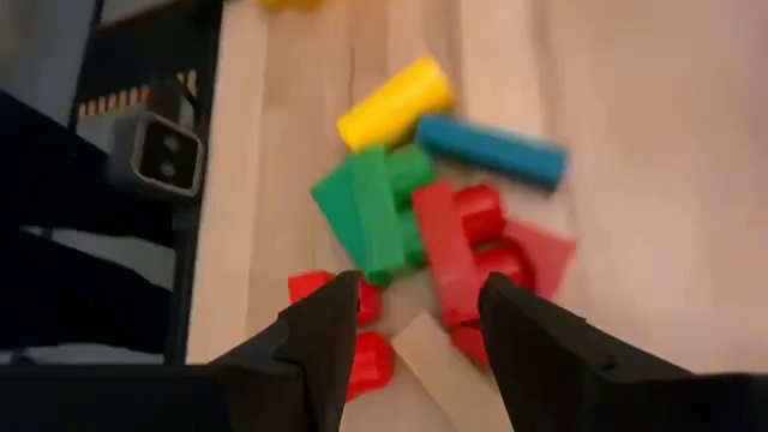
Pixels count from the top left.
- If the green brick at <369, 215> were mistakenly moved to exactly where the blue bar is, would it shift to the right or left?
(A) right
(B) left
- A
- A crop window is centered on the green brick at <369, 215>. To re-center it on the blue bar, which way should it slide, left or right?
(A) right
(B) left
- A
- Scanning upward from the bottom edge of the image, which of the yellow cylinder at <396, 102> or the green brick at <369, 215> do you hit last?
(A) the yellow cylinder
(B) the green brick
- A
